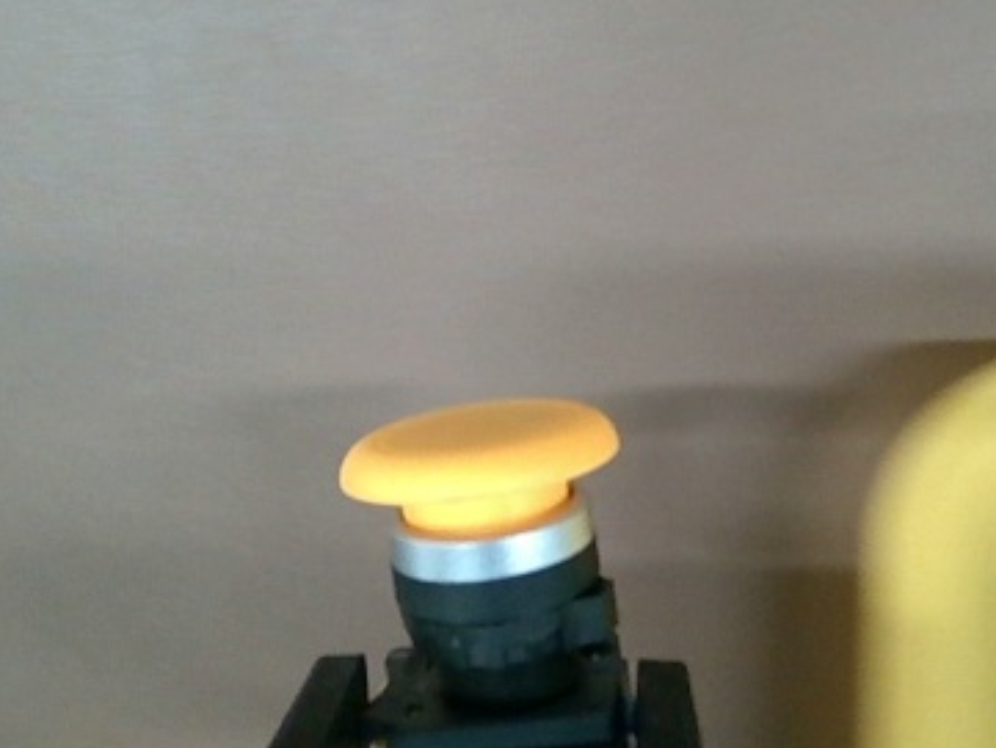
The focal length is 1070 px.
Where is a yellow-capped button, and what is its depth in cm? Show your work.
Position in the image: (470, 470)
Edge pixels: (345, 493), (617, 448)
Size in the image = sqrt((617 - 345)**2 + (493 - 448)**2) = 276 px
Actual size ~ 3.8 cm
Depth = focal length * actual size / size in the image = 1070 * 3.8 / 276 = 14.7 cm
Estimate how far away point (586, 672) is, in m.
0.146
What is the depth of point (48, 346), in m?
0.228
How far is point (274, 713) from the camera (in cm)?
23.7
